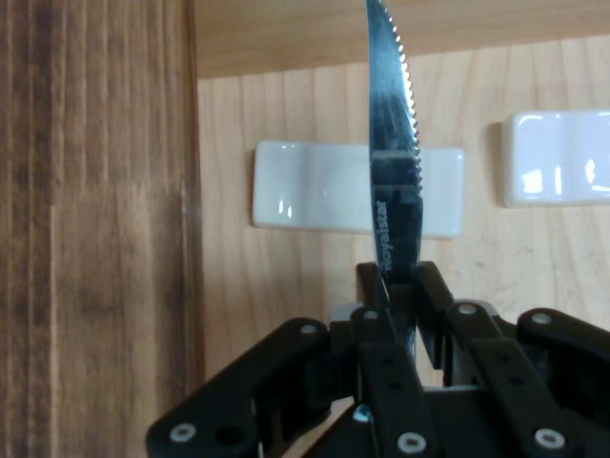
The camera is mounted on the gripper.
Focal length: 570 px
Which one is more distant from the lens: the box at (91, 230) or pixel (498, 293)?
pixel (498, 293)
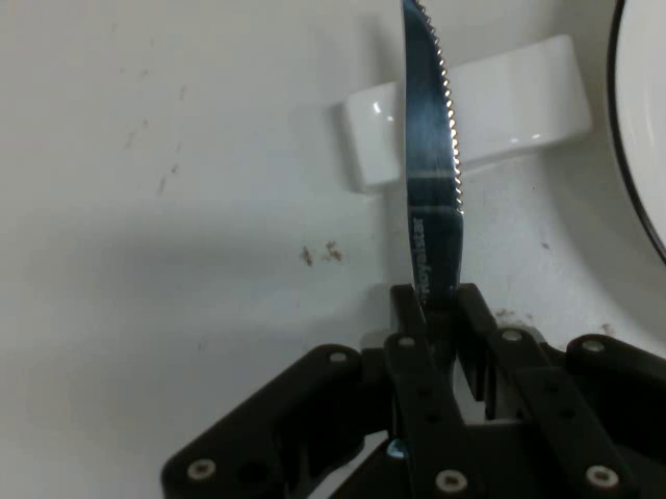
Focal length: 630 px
Which one is more distant from the lens: pixel (244, 221) or the serrated blade at (429, 156)?
pixel (244, 221)
